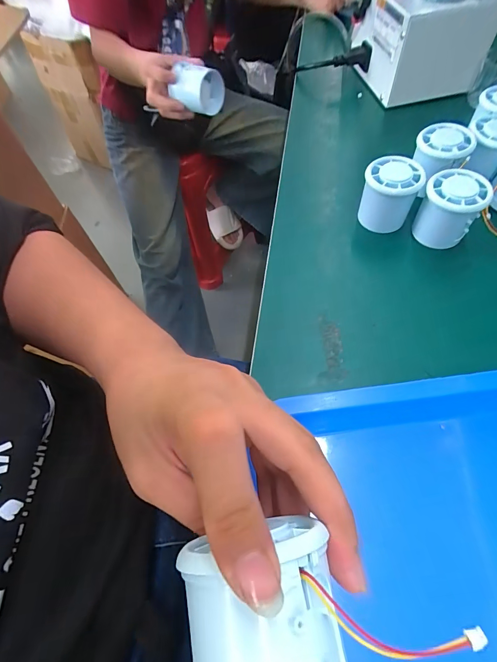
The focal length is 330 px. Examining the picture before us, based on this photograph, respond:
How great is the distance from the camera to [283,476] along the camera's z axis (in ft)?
0.521

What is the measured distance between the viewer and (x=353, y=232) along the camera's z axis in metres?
0.376

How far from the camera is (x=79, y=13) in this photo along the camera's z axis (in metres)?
0.579

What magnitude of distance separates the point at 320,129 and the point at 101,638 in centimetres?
60.7

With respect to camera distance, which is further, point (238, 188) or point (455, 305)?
point (238, 188)

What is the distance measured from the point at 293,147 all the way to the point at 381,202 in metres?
0.190

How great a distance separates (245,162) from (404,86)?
0.473m

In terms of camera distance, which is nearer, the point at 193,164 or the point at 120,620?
the point at 120,620

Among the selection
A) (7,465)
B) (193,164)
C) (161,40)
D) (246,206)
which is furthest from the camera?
(246,206)

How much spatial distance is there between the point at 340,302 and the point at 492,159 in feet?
0.757

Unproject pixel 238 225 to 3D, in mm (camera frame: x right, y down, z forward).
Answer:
(-34, -373, 1159)

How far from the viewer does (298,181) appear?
42.1 cm

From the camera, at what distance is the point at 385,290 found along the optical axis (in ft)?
1.104

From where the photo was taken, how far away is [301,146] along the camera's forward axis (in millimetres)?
453

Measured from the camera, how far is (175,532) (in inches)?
11.95

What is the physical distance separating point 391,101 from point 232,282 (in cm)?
82.9

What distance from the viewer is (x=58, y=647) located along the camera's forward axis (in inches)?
8.68

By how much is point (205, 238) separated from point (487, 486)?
3.475 feet

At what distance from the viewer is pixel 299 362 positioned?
29.5 cm

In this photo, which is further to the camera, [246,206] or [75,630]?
[246,206]

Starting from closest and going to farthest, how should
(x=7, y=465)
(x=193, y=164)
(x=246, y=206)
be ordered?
(x=7, y=465)
(x=193, y=164)
(x=246, y=206)

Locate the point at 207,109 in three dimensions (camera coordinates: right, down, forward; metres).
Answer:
(-0.061, -0.331, 0.493)

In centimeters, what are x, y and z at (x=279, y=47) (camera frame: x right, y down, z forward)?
(8.2, -75.4, 87.4)
